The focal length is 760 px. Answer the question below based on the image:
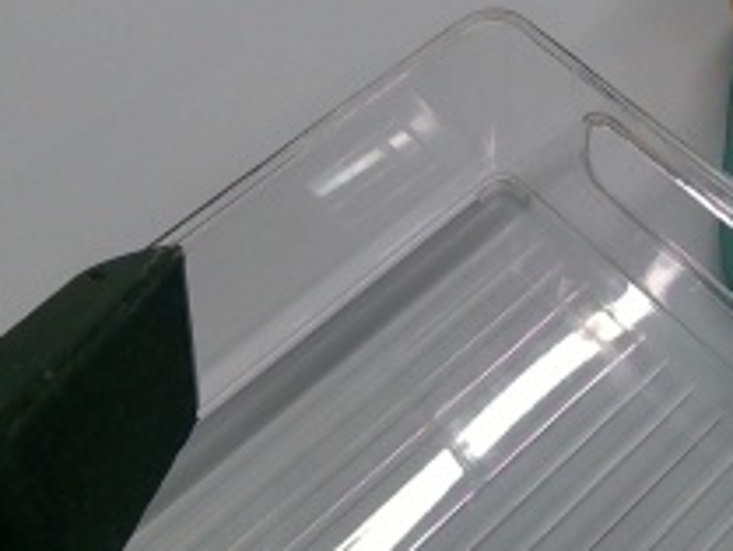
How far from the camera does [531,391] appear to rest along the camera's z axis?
0.218 metres

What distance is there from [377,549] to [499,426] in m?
0.047

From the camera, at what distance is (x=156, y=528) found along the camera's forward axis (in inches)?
8.77

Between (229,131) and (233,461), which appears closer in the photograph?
(233,461)

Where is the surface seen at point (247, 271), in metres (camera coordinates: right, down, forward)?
(-0.038, -0.001, 0.254)

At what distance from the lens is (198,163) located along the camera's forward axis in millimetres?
278

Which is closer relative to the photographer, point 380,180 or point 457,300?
point 457,300

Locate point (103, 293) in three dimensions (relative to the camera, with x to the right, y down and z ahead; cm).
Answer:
(-2.8, 0.2, 8.6)

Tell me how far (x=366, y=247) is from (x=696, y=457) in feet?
0.384

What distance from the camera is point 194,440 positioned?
0.232 meters

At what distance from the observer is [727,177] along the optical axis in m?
0.232

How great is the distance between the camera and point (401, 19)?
29.1cm

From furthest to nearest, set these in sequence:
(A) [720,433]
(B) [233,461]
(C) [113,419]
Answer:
(B) [233,461], (A) [720,433], (C) [113,419]

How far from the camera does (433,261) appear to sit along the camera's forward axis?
0.794ft

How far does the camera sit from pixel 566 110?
258 mm

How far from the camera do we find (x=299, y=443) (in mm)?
225

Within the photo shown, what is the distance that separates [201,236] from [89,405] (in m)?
0.190

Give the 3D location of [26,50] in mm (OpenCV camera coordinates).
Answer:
(-137, -92, 318)

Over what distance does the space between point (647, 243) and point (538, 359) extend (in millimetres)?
51

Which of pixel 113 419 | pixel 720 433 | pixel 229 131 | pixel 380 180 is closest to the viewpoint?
pixel 113 419

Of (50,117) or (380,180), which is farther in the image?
(50,117)

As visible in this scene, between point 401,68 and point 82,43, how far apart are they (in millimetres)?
134

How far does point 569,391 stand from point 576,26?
0.459 feet
